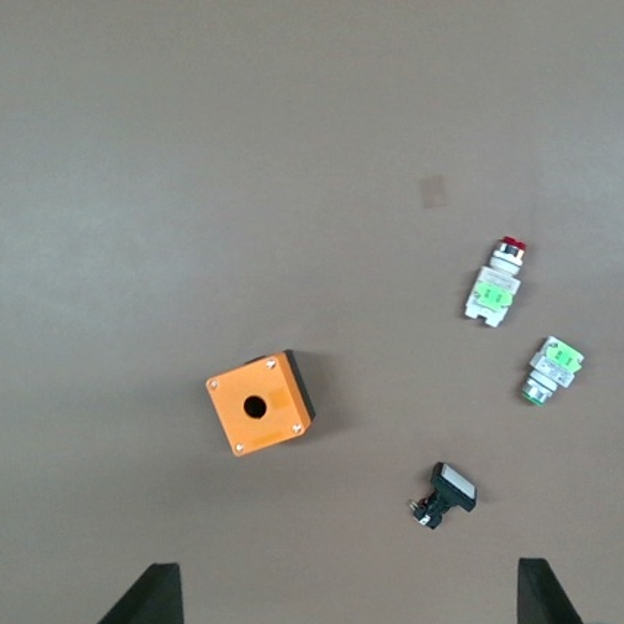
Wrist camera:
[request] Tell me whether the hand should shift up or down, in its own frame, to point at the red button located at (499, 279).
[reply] Up.
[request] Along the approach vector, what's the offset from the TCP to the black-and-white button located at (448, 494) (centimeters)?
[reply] ~38.6cm.
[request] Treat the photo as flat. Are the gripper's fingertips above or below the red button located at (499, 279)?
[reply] Below.
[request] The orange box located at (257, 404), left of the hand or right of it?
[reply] Left.
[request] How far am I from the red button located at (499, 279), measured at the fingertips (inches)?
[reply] ~16.1in.
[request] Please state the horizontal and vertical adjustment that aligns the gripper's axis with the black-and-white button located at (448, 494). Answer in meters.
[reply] 0.068m to the right; 0.105m down.
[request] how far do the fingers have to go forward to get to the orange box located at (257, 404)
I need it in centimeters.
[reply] ~36.5cm.
